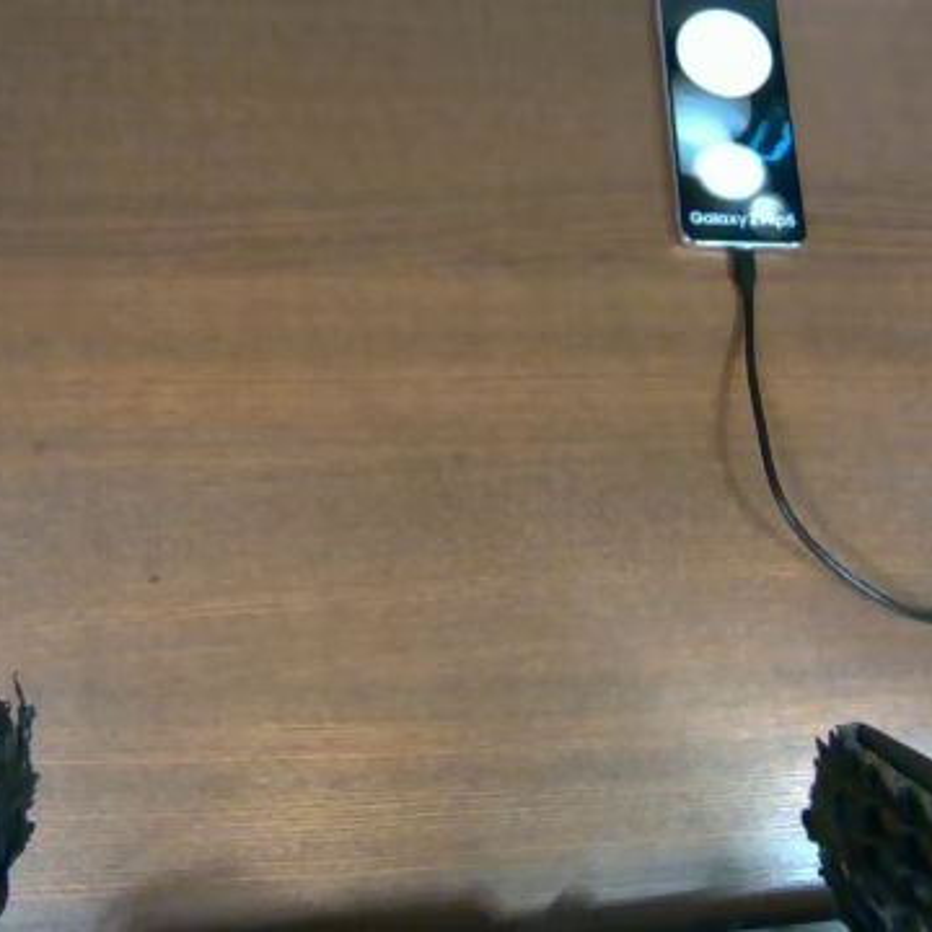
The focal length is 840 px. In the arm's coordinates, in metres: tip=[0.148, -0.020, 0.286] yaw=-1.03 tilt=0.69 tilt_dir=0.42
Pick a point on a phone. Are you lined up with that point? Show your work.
Phone: at (739, 203)
Where the gripper would land if lowered vertically: (371, 689)
Gap right in the picture ≈ 0.191 m
Gap up in the picture ≈ 0.255 m
Picture right, in the arm's axes = (cos(yaw), sin(yaw)) = (cos(-1.03), sin(-1.03)) = (0.515, -0.857)
Picture up, in the arm's axes = (-sin(yaw), cos(yaw)) = (0.857, 0.515)
Move = gap right × picture right + gap up × picture up = 0.191 × (0.515, -0.857) + 0.255 × (0.857, 0.515) = (0.317, -0.032) m
Goal = tip + move = (0.148, -0.020) + (0.317, -0.032) = (0.465, -0.052) m
Length of the move = √(0.317² + (-0.032)²) = 0.319 m
Lined up (within 0.02 m)? 0.319 ≥ 0.02, so no
